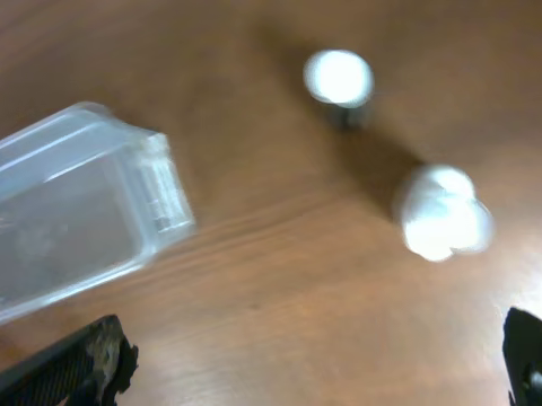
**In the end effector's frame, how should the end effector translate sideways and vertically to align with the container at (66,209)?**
Shift 26 cm to the left and 10 cm down.

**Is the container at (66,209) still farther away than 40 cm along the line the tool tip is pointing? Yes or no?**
no

